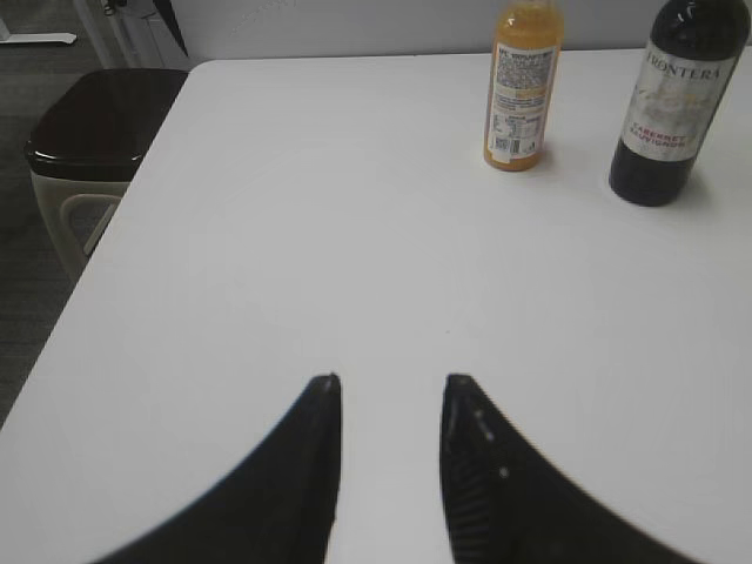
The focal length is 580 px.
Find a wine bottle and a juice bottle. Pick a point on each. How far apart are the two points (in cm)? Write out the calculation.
Wine bottle: pixel (676, 99), depth: about 36.9 cm
Juice bottle: pixel (523, 86), depth: about 40.6 cm
Difference across the image: about 9.0 cm
Depth difference = 40.6 - 36.9 = 3.7 cm
Distance = sqrt(difference across the image^2 + depth difference^2) = sqrt(9.0^2 + 3.7^2) = 9.7 cm
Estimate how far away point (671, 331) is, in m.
0.356
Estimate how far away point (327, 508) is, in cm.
10.0
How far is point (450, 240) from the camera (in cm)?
41.7
